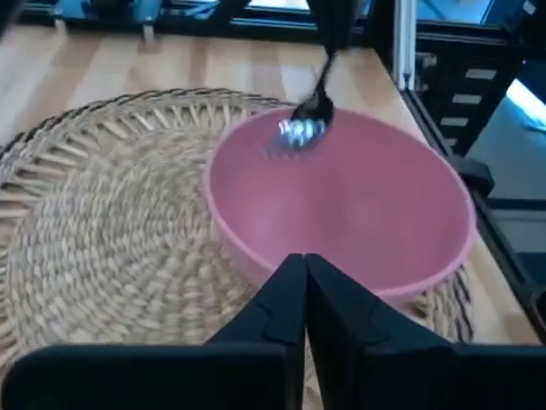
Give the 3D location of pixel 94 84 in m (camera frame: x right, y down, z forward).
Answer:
(-0.198, -0.133, 0.407)

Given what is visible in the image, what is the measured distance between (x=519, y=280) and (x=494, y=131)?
1.893m

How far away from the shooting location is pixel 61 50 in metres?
0.450

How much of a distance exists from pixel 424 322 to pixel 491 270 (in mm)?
75

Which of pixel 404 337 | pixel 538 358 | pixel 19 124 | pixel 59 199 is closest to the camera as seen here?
pixel 538 358

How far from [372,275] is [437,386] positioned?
0.710 feet

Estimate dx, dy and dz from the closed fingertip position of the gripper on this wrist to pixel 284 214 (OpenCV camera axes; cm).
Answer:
(-0.1, -1.3, 17.6)

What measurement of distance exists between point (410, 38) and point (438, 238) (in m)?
0.350

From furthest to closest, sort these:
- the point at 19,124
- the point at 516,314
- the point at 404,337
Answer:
1. the point at 19,124
2. the point at 516,314
3. the point at 404,337

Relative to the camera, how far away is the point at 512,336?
24.2 cm

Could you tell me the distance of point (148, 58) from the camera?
0.460 m

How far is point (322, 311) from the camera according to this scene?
80 millimetres

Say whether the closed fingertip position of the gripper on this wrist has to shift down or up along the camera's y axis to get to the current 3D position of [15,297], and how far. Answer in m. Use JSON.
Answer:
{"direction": "down", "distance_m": 0.037}

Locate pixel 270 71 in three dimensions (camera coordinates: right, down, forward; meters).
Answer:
(-0.004, -0.170, 0.469)

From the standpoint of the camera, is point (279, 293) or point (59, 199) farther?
point (59, 199)

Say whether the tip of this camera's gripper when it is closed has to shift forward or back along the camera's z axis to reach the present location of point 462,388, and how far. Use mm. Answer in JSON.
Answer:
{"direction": "back", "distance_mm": 74}

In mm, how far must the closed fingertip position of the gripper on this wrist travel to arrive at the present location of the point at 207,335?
139

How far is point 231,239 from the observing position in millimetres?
189

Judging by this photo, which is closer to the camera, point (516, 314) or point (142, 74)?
point (516, 314)

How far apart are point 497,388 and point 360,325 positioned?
0.098 ft

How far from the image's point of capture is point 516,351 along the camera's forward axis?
35 millimetres

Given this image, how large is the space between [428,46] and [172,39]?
35.5 cm

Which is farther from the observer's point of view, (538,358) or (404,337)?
(404,337)

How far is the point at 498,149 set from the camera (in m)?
1.743

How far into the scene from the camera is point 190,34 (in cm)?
51.3

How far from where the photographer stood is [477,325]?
0.813 ft

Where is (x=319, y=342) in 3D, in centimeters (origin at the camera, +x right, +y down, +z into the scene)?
(1.1, 3.2, 8.6)
